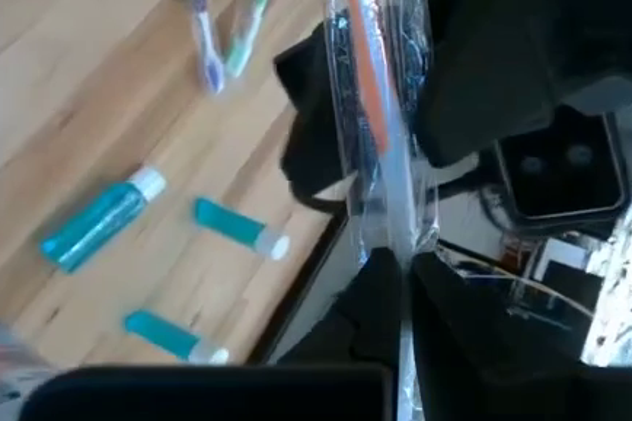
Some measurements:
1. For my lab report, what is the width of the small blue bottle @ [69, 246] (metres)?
Somewhere near 0.027 meters.
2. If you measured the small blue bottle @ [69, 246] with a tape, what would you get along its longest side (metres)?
Best guess, 0.089 meters.
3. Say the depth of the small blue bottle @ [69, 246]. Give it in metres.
Around 0.310 meters.
